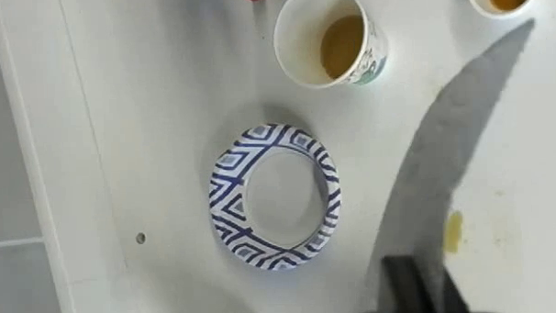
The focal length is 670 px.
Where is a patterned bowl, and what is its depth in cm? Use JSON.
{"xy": [275, 197], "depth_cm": 72.4}
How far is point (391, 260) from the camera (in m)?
0.165
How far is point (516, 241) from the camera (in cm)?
63.1
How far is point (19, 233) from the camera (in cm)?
71.1
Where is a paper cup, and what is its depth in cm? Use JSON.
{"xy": [324, 2], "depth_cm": 59.5}
